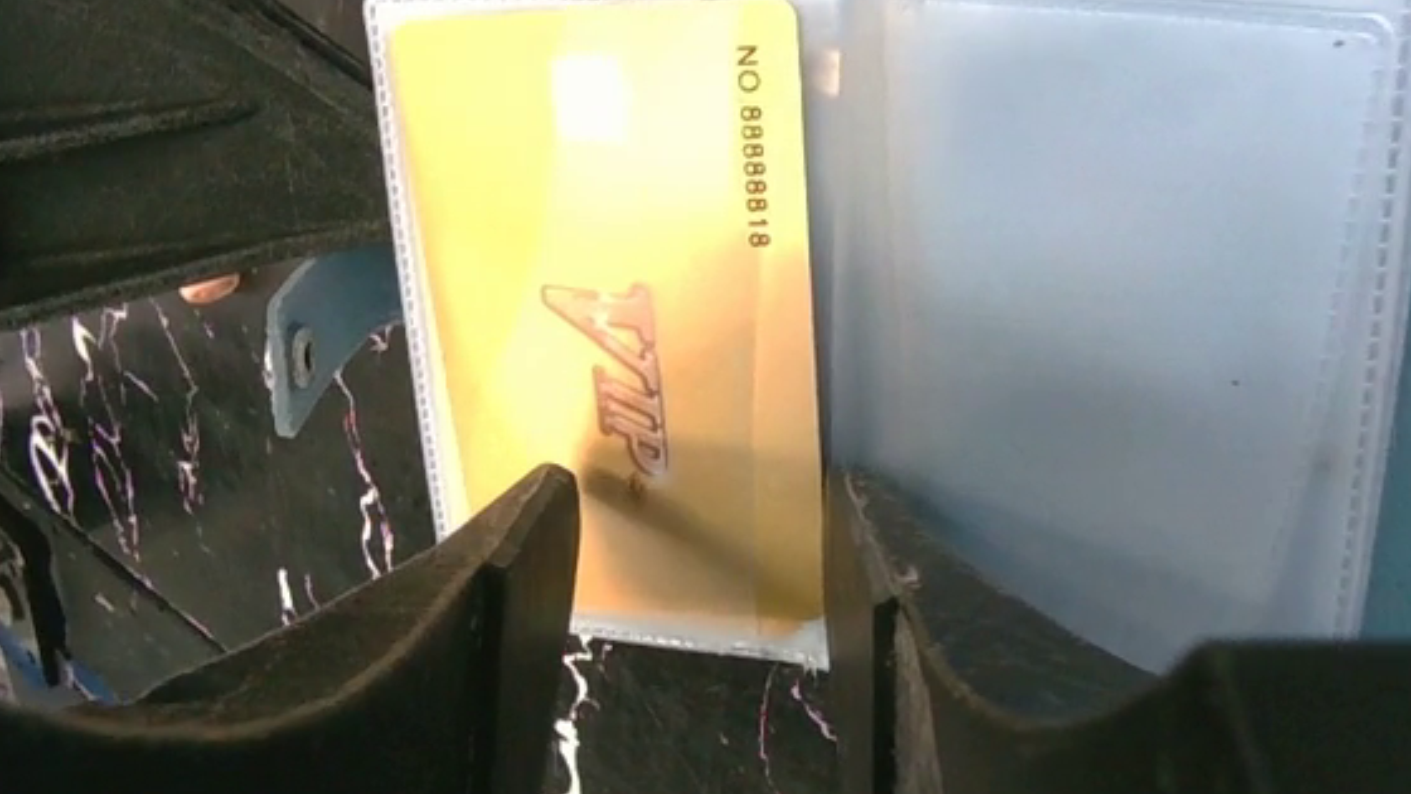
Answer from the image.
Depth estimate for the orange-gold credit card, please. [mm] About 138 millimeters.
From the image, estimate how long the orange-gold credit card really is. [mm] About 88 millimeters.
